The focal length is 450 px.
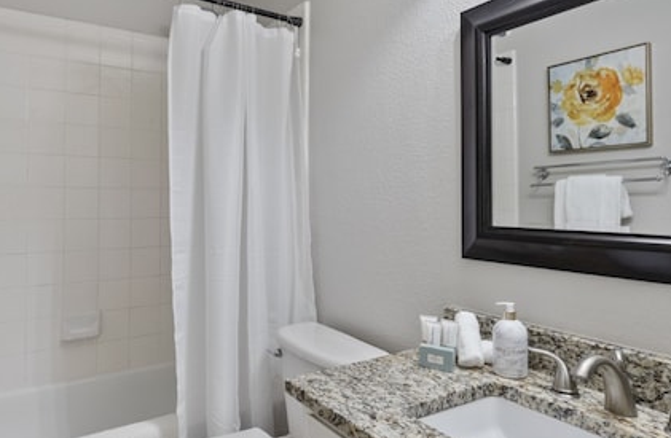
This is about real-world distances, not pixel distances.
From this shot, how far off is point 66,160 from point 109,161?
20cm

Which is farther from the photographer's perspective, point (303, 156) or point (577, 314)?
point (303, 156)

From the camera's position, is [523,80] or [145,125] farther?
[145,125]

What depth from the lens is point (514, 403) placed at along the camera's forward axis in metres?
1.00

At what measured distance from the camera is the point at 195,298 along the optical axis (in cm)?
171

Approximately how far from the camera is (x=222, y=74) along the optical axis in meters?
1.71

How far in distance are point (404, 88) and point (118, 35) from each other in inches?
64.3

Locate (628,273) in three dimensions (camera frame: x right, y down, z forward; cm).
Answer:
(60, 11, 99)

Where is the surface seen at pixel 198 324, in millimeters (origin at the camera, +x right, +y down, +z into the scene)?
(-535, 406, 1711)

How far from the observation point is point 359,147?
1687 mm

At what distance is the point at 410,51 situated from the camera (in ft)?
4.86

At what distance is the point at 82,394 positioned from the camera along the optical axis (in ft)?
6.96

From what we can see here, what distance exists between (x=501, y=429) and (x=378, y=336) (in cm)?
65

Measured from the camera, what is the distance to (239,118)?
1.71m

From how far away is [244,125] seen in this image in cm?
175

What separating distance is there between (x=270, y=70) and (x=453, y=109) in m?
0.84

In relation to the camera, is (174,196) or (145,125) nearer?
(174,196)

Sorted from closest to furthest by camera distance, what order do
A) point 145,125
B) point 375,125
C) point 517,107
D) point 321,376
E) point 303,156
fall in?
point 321,376, point 517,107, point 375,125, point 303,156, point 145,125

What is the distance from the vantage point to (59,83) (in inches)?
82.9

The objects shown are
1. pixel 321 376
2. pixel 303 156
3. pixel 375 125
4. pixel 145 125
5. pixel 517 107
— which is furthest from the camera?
pixel 145 125

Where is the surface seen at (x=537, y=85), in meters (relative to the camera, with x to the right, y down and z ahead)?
(0.50, -0.33, 1.18)

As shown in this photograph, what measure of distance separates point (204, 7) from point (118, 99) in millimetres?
699

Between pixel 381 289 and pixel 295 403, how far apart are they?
1.64ft
